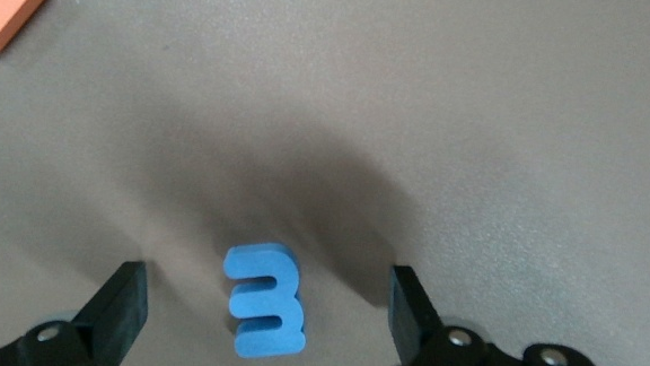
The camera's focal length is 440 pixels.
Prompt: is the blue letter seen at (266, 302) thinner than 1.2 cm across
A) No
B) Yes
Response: A)

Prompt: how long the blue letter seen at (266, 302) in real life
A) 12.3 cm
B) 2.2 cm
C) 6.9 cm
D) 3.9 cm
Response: D)

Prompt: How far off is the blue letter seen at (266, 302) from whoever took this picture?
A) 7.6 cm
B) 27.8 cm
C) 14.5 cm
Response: C)

